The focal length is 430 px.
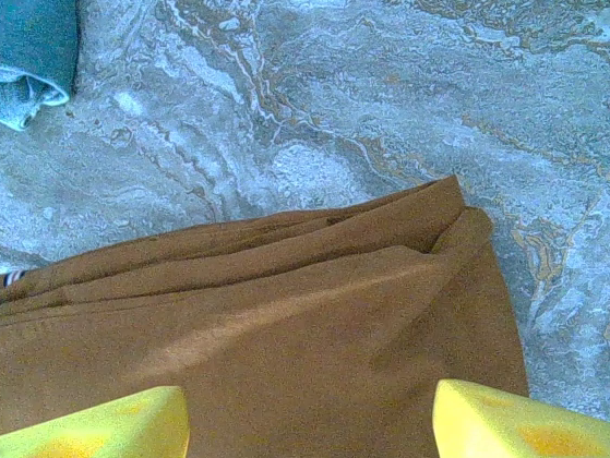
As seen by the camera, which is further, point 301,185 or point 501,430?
point 301,185

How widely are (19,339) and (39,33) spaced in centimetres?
22.4

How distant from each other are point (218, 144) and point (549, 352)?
22.3 cm

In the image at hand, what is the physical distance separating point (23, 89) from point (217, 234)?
0.724 feet

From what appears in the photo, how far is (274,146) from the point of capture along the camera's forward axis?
0.265 m

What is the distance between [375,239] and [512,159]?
81 millimetres

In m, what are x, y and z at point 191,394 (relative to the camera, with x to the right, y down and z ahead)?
(-0.062, 0.090, 0.228)

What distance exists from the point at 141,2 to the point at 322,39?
0.160 metres

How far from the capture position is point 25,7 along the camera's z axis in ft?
1.073

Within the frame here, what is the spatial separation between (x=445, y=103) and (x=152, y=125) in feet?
0.662

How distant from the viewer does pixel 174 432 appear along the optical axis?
0.085 m

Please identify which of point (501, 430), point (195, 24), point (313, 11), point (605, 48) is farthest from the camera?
point (195, 24)

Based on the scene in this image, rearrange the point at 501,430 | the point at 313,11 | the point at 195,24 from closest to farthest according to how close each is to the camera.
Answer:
the point at 501,430, the point at 313,11, the point at 195,24

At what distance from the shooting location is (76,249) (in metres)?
0.327

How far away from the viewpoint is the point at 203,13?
29.9 cm

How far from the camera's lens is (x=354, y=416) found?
20.5 cm

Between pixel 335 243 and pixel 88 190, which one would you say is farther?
pixel 88 190

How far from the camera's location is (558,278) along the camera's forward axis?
19.6cm

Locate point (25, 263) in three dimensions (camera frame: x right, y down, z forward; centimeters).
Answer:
(-23.2, 2.9, 35.0)

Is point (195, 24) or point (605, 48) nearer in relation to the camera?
point (605, 48)

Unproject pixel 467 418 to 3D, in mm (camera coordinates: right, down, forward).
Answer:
(29, 34, 75)

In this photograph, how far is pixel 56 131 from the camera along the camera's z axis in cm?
35.0

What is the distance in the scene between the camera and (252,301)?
20.6cm
